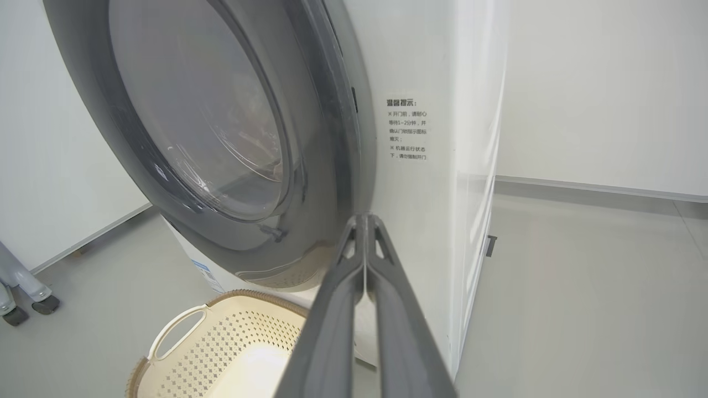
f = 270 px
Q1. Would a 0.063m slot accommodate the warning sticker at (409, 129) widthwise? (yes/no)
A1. Yes

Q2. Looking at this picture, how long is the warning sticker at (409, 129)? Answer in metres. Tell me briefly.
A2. End to end, the warning sticker at (409, 129) spans about 0.048m.

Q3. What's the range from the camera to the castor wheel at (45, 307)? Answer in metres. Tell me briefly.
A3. From where the picture was taken, the castor wheel at (45, 307) is about 0.805m away.

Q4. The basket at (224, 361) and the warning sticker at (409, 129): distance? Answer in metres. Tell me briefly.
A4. The warning sticker at (409, 129) lies at a distance from the basket at (224, 361) of about 0.524m.

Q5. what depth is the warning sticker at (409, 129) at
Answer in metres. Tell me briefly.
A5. The warning sticker at (409, 129) lies at roughly 0.207m from the camera.

